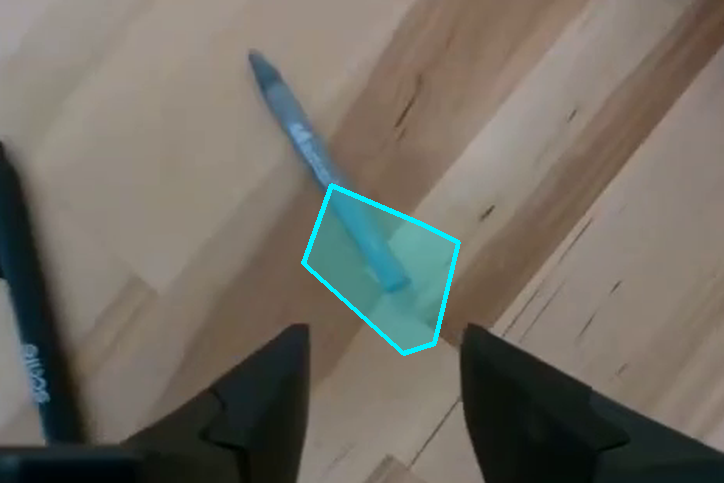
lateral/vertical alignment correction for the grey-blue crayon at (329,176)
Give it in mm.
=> Move the gripper 16 millimetres left and 27 millimetres up.
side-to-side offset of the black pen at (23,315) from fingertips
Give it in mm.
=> Close to 111 millimetres left.
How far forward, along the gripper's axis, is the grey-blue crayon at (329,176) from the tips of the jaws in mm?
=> About 65 millimetres along the axis.
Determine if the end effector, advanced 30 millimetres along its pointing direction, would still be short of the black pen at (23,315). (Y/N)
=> Y
